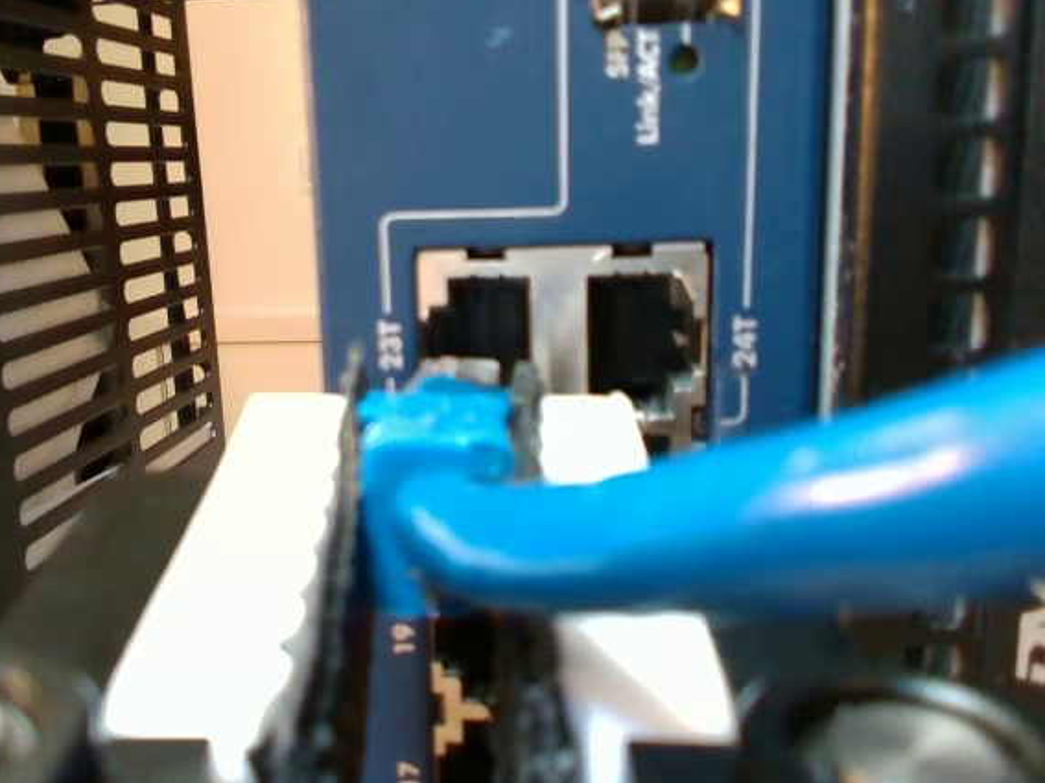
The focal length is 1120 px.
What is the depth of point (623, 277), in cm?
9.9
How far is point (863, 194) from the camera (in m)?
0.087
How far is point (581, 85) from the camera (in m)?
0.095
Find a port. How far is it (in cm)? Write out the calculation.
Position in the image: (616, 312)
Edge pixels: (424, 348), (706, 348)
Span in pixels = 706 - 424 = 282 px
Actual span ≈ 2.5 cm
Distance = focal length · actual span / span in pixels = 1120 · 2.5 / 282 = 9.9 cm
